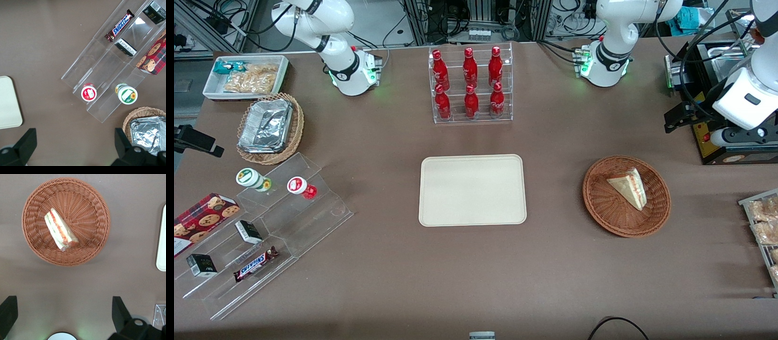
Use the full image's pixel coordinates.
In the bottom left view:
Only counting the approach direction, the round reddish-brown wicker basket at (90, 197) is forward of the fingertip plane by 404 mm.
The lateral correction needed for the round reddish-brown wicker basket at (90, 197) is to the right.
